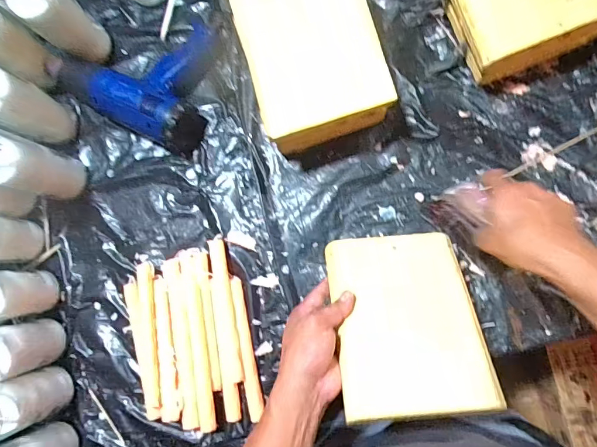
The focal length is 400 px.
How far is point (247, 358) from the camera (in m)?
0.56
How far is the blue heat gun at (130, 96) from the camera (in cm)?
60.0
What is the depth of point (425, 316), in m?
0.45
